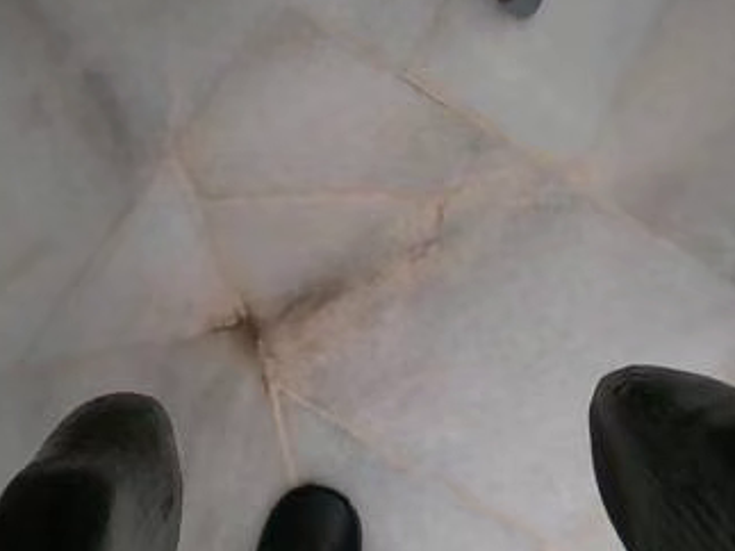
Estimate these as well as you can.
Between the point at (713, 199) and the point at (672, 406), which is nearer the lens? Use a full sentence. Measured from the camera, the closer of the point at (672, 406) and the point at (713, 199) is the point at (672, 406).
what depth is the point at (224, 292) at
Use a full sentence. Seen from the camera, the point at (224, 292) lies at a depth of 25.3 inches.
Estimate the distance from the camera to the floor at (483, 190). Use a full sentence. In this image, the depth of the floor at (483, 190) is roughly 26.0 inches.
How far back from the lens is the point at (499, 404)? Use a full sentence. The photo places the point at (499, 404) at a depth of 25.0 inches.
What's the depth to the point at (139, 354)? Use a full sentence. The point at (139, 354) has a depth from the camera of 25.0 inches.
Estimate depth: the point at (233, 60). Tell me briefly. The depth of the point at (233, 60) is 26.4 inches.
